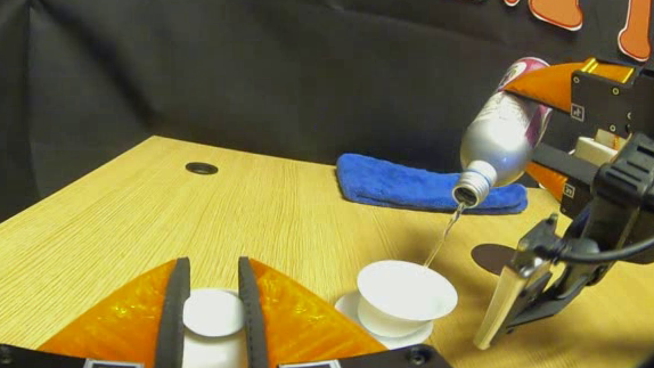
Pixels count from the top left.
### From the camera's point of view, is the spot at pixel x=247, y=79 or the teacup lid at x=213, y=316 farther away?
the spot at pixel x=247, y=79

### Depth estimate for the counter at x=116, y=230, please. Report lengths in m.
About 0.329 metres from the camera.

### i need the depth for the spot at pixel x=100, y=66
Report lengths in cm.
Roughly 54.8 centimetres.

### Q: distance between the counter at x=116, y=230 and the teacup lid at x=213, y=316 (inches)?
Best guess: 11.1 inches.

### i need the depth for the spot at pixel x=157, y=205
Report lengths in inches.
I'd say 16.5 inches.

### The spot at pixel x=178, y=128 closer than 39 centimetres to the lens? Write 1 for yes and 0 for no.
0

